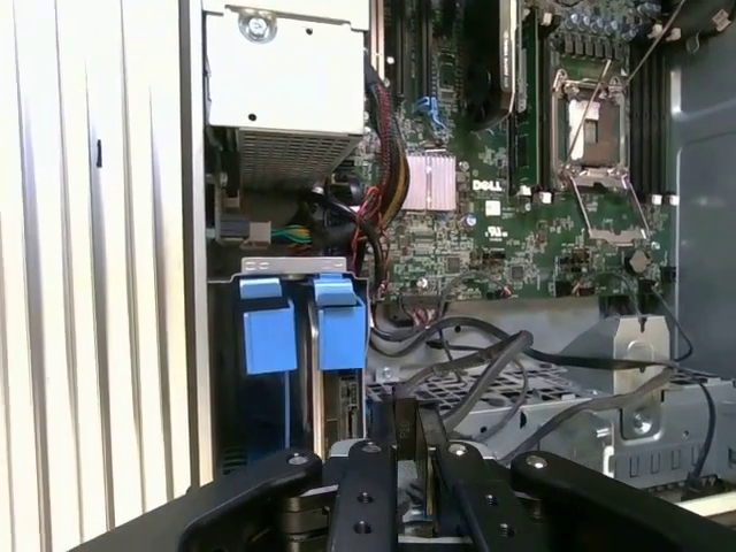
viewer distance to pixel <536, 388> = 33 cm
Euclidean distance pixel <147, 47> to the green motherboard at <460, 246> = 27 cm
estimated depth of the green motherboard at <460, 246> = 36 cm
pixel <169, 391> distance from viewpoint = 33 cm
proximity winner pixel <20, 439> vs pixel <267, 384> = Pixel <267, 384>
dist pixel <56, 449> to pixel <267, 384> = 18 cm
